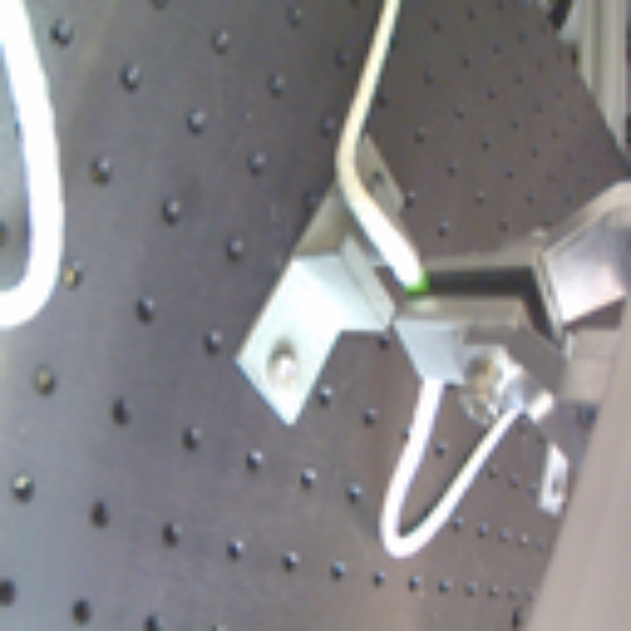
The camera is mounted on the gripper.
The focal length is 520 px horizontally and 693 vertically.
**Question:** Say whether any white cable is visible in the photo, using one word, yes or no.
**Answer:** Yes

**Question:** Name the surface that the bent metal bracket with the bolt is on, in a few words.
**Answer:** A dark board with many holes

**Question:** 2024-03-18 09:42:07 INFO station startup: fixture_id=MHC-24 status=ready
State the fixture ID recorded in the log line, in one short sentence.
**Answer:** The fixture ID is MHC-24.

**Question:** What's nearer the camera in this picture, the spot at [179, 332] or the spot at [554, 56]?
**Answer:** spot at [179, 332]

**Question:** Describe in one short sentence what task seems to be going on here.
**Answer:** A cable seems to be getting routed through a metal fixture on a board.

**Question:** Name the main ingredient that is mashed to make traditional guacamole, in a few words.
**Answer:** Ripe avocado

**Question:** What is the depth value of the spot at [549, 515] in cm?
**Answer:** 29.9

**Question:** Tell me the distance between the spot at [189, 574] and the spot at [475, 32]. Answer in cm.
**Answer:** 23.9

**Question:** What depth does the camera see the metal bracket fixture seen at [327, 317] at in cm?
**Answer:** 18.9

